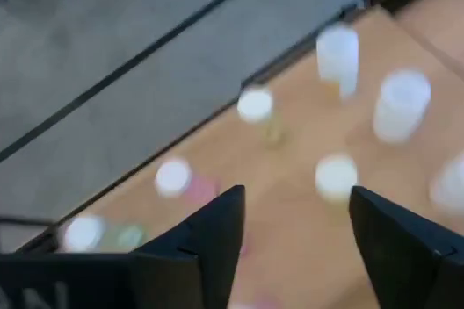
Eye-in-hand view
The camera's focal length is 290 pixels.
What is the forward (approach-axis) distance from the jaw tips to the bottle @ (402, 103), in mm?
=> 94 mm
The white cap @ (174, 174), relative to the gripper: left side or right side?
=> Left
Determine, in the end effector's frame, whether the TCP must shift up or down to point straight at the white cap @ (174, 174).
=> Down
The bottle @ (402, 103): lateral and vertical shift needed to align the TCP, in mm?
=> Right 78 mm, up 22 mm
